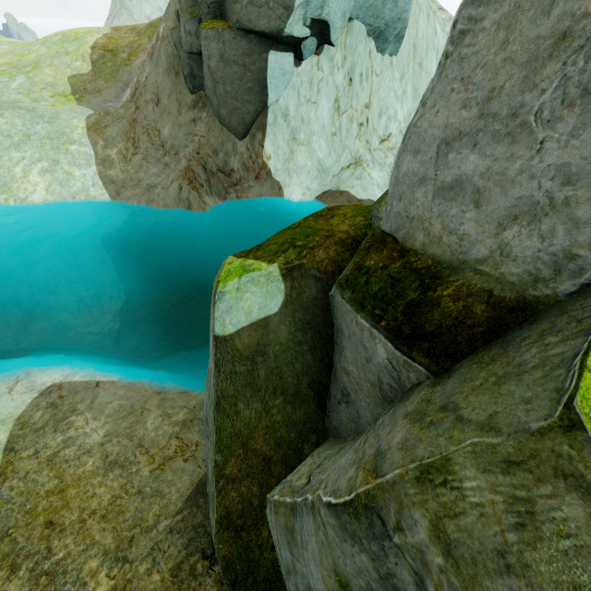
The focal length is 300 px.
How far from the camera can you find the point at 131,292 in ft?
58.3

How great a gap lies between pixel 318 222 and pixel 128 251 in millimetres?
16237

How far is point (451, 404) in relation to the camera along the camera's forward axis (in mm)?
2285

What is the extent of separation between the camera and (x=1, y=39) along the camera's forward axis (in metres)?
40.0

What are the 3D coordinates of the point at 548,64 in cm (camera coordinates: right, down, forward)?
(217, -199, 254)

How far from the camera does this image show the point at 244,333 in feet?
17.9

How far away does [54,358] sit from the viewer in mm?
10570

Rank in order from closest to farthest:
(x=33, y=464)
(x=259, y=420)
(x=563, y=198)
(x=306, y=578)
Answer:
(x=563, y=198) → (x=306, y=578) → (x=259, y=420) → (x=33, y=464)

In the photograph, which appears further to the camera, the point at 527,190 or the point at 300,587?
the point at 300,587

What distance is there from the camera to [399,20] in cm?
1648

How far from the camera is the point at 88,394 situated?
8.70m

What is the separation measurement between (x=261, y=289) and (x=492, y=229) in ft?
11.4

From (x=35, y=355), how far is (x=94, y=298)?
216 inches

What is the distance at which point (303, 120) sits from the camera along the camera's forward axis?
18.8 meters

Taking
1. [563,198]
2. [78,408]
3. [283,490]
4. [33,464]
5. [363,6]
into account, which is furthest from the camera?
[363,6]

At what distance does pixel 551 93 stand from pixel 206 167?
18240 mm

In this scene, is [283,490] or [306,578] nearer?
[306,578]

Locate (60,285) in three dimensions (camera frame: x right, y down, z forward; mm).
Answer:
(-13148, -542, 16531)

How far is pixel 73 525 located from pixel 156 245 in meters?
14.9

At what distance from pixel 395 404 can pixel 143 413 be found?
7.86 meters

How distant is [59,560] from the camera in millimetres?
6039

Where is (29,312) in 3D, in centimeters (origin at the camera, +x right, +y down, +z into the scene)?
(-1476, 95, 1638)

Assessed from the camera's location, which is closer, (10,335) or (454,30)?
(454,30)
